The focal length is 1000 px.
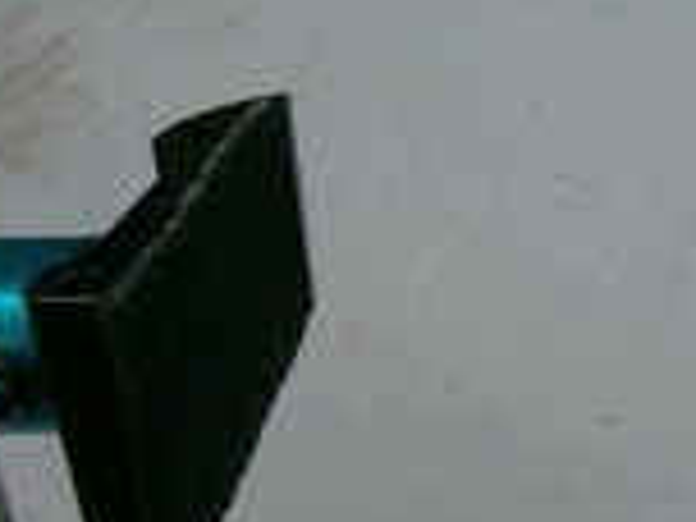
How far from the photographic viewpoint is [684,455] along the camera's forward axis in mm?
211

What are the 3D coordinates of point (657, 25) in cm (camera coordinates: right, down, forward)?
(9.6, -7.4, 29.7)

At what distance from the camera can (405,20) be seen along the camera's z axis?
1.045 ft

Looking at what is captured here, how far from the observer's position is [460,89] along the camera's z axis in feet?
0.97

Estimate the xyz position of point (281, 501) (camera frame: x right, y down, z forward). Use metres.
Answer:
(-0.013, 0.051, 0.225)

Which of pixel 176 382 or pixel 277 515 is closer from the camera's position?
pixel 176 382

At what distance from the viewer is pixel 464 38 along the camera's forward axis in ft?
1.01

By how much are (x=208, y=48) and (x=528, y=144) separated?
11.0cm

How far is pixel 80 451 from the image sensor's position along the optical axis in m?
0.08

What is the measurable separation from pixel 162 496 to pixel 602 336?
0.17 meters

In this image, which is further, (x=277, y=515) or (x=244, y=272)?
(x=277, y=515)

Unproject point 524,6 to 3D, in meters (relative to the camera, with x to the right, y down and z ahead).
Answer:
(0.056, -0.081, 0.312)

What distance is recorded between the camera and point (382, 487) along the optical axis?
0.726 ft

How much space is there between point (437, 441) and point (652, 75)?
132 millimetres

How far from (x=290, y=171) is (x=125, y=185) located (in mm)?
184

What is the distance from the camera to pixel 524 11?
0.31 m

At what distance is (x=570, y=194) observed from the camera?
0.860 feet

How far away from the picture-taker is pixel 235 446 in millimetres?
98

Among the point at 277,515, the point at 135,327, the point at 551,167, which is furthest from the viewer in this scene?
the point at 551,167

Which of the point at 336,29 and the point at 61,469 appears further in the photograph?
the point at 336,29

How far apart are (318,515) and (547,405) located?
0.180 feet

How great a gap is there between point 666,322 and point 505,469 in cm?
5.3

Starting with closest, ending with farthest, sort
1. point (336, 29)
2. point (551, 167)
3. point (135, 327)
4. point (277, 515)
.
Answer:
1. point (135, 327)
2. point (277, 515)
3. point (551, 167)
4. point (336, 29)
